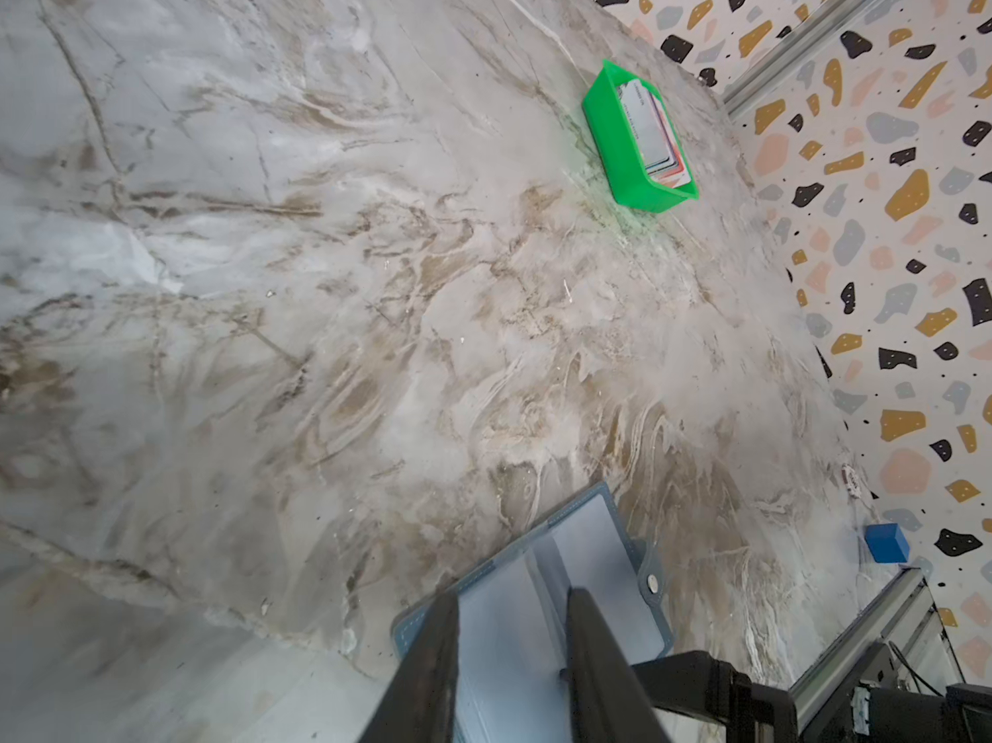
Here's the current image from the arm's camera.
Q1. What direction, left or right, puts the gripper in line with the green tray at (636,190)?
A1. right

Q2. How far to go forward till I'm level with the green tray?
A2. 37.2 centimetres

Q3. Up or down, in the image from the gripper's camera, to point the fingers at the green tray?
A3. up

